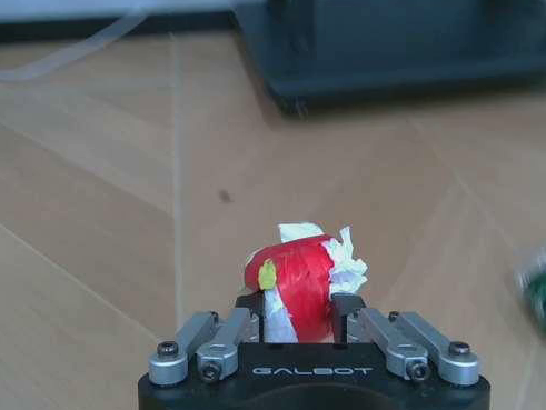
Estimate the true distance between point 388,69 and point 188,112. Measure in centimeters. Return JSON.
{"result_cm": 34}
Point 154,273 and point 111,83: distance in centimeters? Return JSON.
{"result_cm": 50}
Which sits in front relative to the camera, point 388,69 or point 92,97? Return JSON.
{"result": "point 388,69"}
closer to camera: point 167,127 or point 154,273? Return JSON.
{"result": "point 154,273"}
How far does the camera sit from point 188,112 in centimeters? Return JSON.
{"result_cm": 76}
What is the depth value of point 26,379 in centimeters? Return JSON.
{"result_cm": 39}
So how far away from us is point 111,83 in this picture in centimeters? Return JSON.
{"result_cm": 84}
Estimate, in the real 3D scene, the distance from point 26,379 to point 167,127. Measure in centimeters. Return JSON.
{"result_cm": 44}
